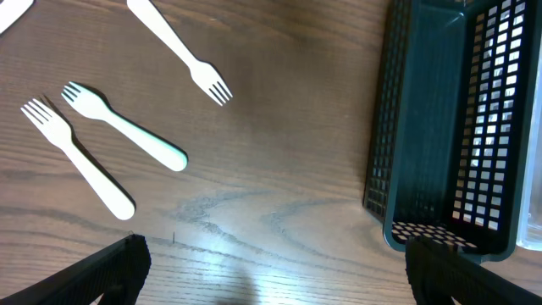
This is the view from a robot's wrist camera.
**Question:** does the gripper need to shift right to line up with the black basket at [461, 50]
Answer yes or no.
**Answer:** Yes.

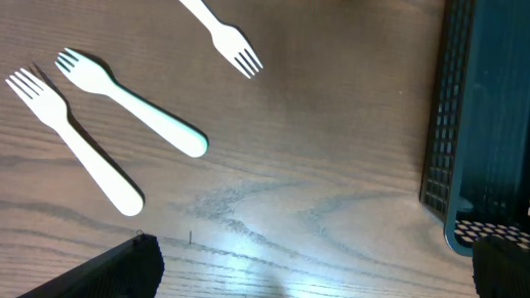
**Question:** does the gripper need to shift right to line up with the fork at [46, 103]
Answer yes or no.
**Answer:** No.

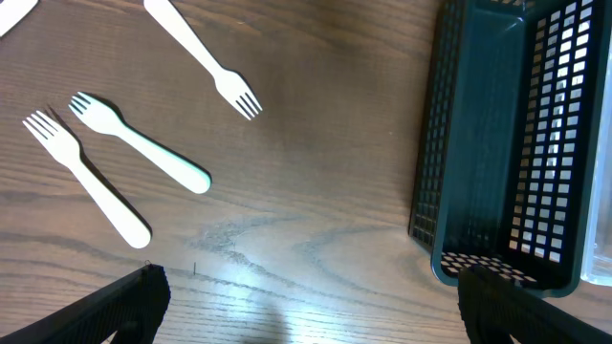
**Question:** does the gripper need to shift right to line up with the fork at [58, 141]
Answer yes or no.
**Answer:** No.

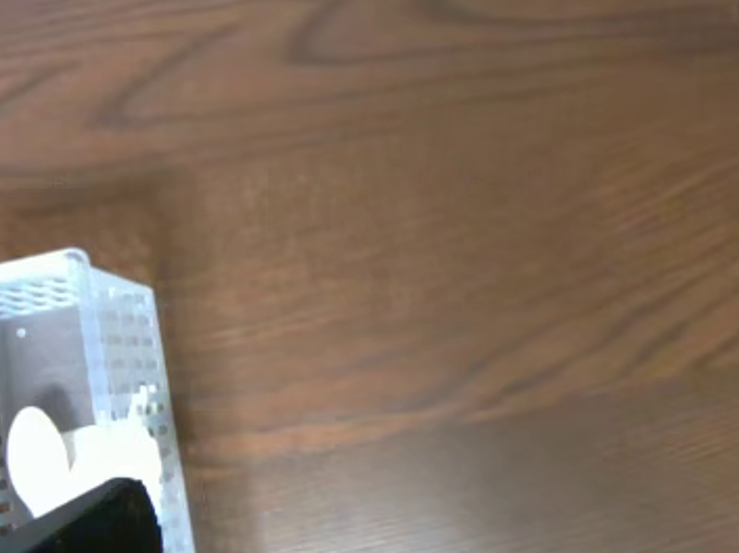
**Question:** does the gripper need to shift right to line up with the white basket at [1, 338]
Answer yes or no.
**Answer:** No.

